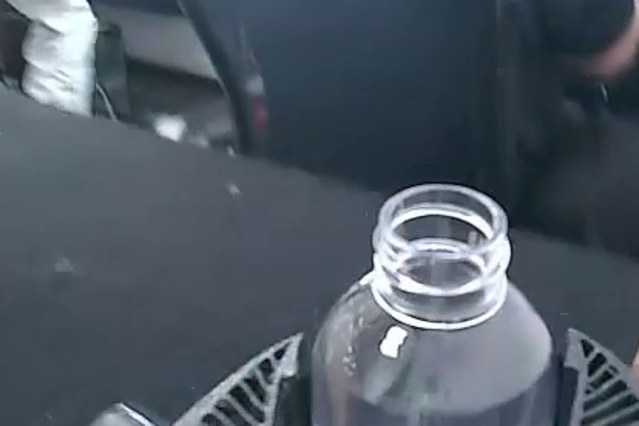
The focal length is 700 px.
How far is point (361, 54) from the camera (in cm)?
71.7
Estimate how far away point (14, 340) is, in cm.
36.9
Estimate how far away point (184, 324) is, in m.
0.39
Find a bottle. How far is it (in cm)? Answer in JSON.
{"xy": [432, 371], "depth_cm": 11.3}
